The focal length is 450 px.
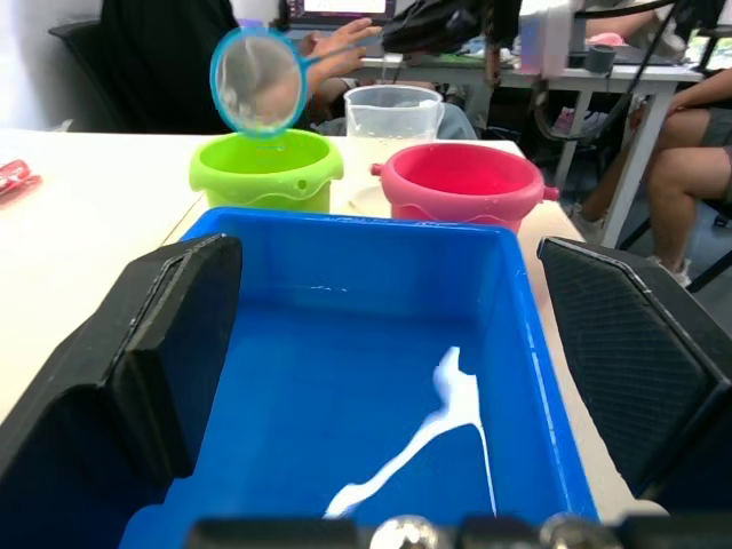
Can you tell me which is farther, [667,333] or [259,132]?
[259,132]

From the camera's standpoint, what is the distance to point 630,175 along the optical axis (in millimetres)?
1266

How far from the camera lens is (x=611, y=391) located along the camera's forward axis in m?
0.072

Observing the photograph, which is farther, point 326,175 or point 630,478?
point 326,175

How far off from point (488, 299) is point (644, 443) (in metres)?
0.204

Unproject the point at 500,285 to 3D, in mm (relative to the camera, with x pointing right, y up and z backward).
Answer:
(73, -8, -247)

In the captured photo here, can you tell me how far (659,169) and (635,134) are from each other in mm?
161

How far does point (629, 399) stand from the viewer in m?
0.067

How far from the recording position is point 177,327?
0.062 metres

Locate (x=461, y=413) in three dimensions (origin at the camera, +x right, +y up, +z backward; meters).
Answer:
(0.049, -0.074, -0.233)

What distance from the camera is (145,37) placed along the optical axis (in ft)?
2.808

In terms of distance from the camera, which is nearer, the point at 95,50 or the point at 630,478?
the point at 630,478

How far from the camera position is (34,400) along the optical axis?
0.172 feet

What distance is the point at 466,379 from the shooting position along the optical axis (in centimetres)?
25.2

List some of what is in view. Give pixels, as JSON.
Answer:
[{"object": "cup", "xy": [394, 111]}]

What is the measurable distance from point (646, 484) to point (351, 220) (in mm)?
226

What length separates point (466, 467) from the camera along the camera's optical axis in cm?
20.7

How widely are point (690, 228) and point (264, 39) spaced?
146.5 centimetres
